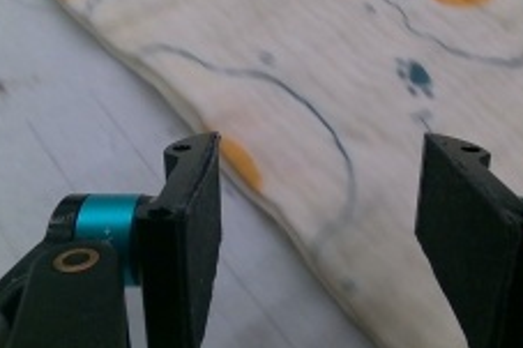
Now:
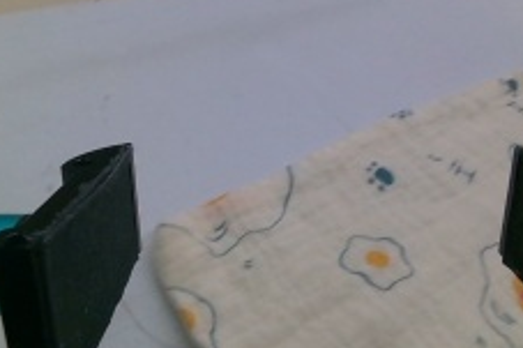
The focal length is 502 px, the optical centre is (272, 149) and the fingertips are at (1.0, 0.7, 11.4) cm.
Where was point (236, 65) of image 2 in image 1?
out of view
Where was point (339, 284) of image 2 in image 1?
out of view
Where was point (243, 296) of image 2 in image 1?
out of view
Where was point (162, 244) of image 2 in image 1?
out of view
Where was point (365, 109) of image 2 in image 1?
out of view
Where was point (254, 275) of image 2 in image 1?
out of view
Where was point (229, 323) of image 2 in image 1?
out of view
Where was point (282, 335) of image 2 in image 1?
[162, 4]
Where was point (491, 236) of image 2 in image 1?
out of view
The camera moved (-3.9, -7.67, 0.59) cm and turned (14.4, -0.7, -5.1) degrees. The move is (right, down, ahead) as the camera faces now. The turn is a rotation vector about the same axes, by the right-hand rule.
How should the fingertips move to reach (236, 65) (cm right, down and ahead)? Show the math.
Match in image 1: out of view, so can't triangulate
Depth ≈ 29.5 cm
Right of the camera = (x - centre x) · depth / focal length = (236 - 272) · 29.5 / 502 = -2.1 cm
Down from the camera = (y - centre y) · depth / focal length = (65 - 149) · 29.5 / 502 = -4.9 cm
From the fingertips = (right, down, depth) - fingertips = (-2.1, -4.9, 29.5) - (1.0, 0.7, 11.4) = (-3.1, -5.6, 18.1) cm
Is that point where the fingertips would close? no
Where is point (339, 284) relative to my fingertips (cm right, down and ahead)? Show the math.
Match in image 1: out of view, so can't triangulate
Depth ≈ 20.3 cm
Right of the camera = (x - centre x) · depth / focal length = (339 - 272) · 20.3 / 502 = 2.7 cm
Down from the camera = (y - centre y) · depth / focal length = (284 - 149) · 20.3 / 502 = 5.5 cm
From the fingertips = (right, down, depth) - fingertips = (2.7, 5.5, 20.3) - (1.0, 0.7, 11.4) = (1.7, 4.8, 8.9) cm
Is that point where the fingertips would close? no
